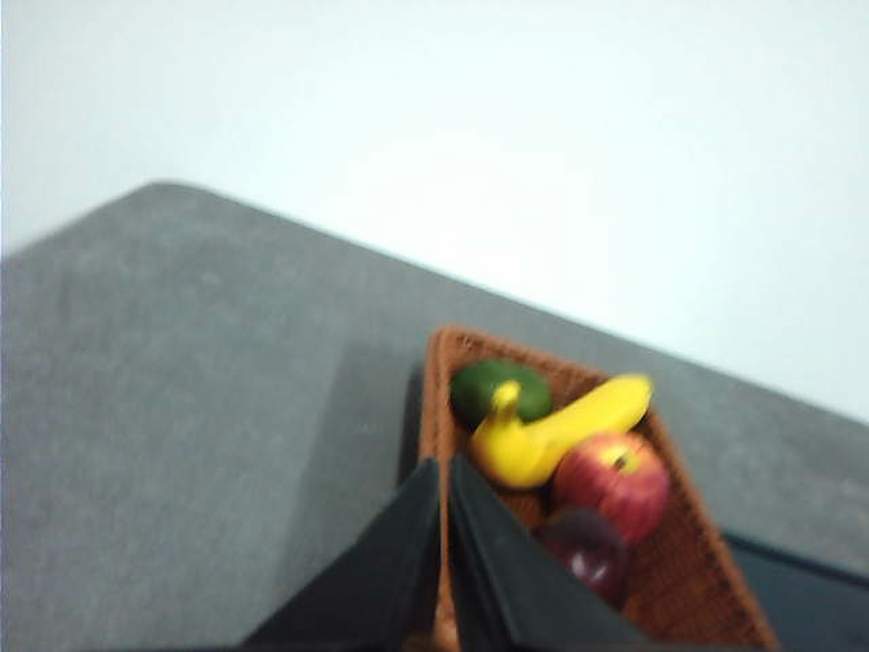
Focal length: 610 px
Operator: Where is the yellow banana left-right relative to the gripper fingers, and how far? Roughly is fine.
Robot: 8 centimetres right.
Operator: by how far is the apple above or below the gripper axis in the wrist cam image
Roughly is fine.
Robot: 15 centimetres down.
Operator: can u tell if the apple is left or right of gripper
Robot: Right.
Operator: How far are you from the basket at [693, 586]? Measure from the fingertips. Roughly is fine.
Robot: 31 centimetres.
Operator: Identify whether the green fruit is left or right of the gripper in the image.
Robot: Right.
Operator: pointing at the plum: required horizontal and vertical move
Roughly is fine.
Robot: 7 centimetres right and 15 centimetres down.
Operator: The plum — depth? Roughly is fine.
Robot: 32 centimetres.
